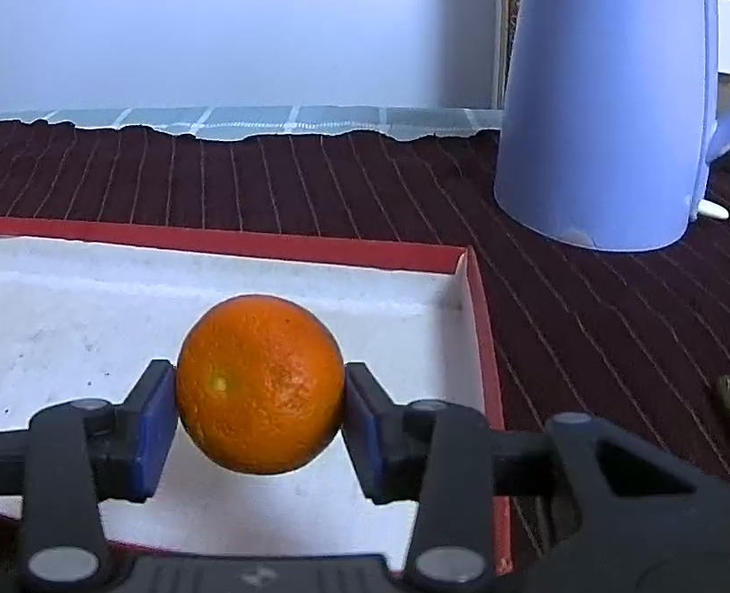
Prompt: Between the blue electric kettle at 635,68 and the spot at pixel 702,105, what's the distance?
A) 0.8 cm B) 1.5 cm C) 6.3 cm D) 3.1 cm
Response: C)

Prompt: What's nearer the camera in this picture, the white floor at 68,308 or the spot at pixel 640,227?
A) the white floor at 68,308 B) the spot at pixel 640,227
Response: A)

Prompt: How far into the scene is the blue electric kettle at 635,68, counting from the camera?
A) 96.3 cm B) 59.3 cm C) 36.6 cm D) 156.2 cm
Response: C)

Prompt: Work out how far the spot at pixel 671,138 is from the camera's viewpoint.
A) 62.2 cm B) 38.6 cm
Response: B)

